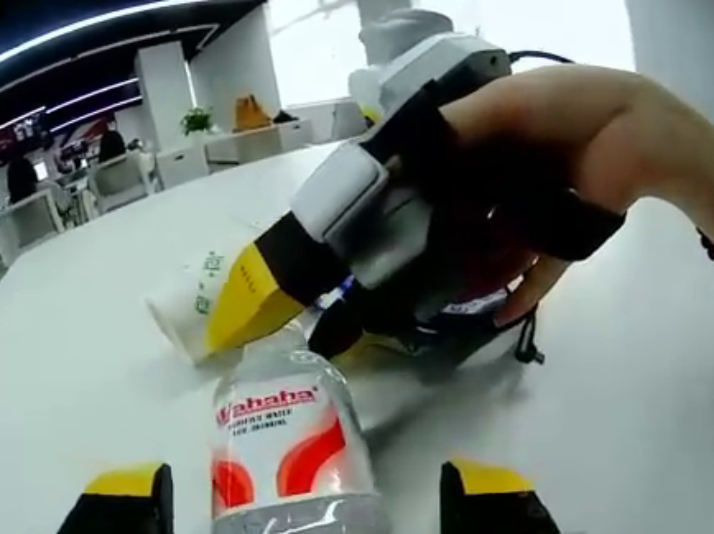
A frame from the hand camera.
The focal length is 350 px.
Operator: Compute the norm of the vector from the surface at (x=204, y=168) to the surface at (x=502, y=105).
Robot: Around 3.4 m
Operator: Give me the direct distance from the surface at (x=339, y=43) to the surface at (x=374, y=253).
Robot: Around 3.8 m
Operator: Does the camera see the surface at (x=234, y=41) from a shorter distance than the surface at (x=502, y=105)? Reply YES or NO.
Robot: NO
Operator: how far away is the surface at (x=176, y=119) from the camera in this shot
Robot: Around 4.7 m
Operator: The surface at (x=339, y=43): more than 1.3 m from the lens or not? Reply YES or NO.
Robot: YES
